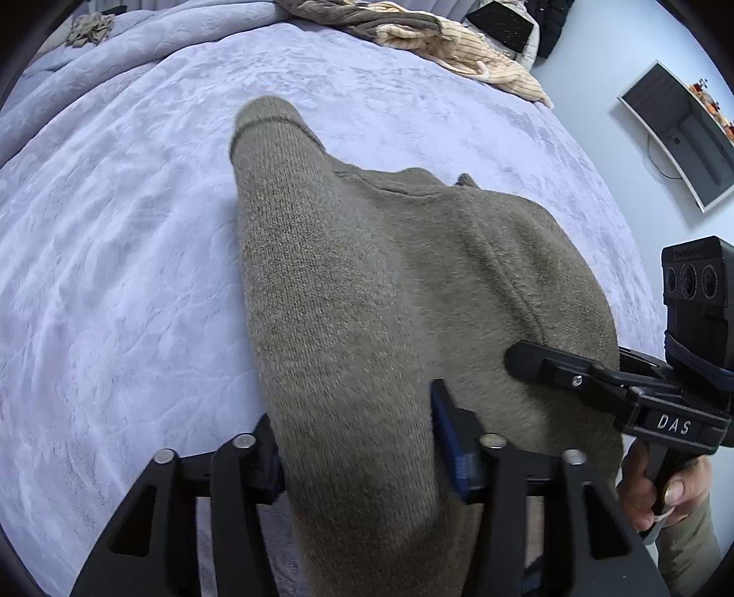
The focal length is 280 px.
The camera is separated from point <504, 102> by 46 centimetres.
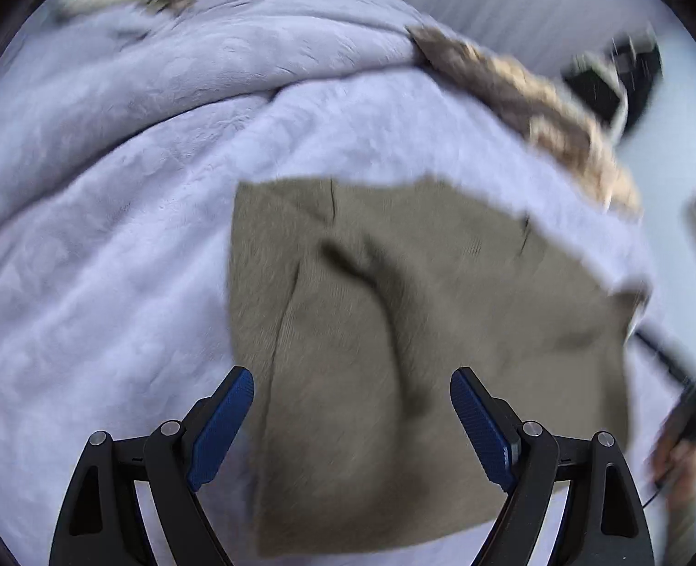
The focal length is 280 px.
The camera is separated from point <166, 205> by 16 centimetres.
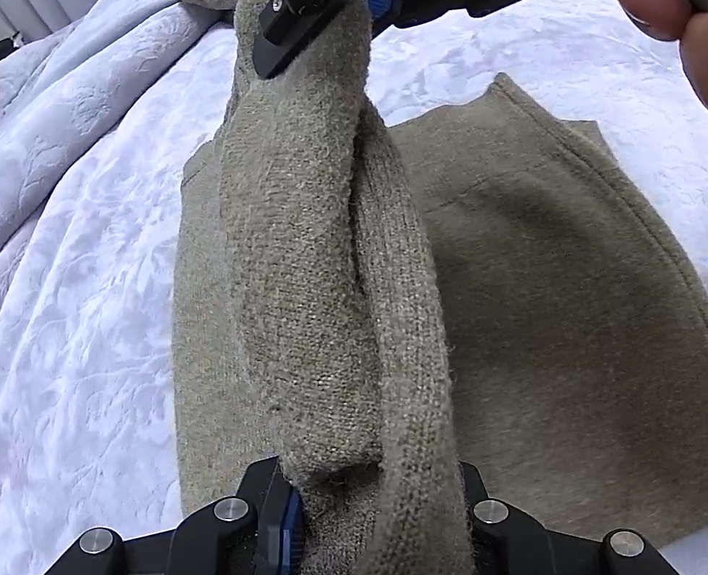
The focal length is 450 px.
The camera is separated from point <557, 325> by 19 centimetres.
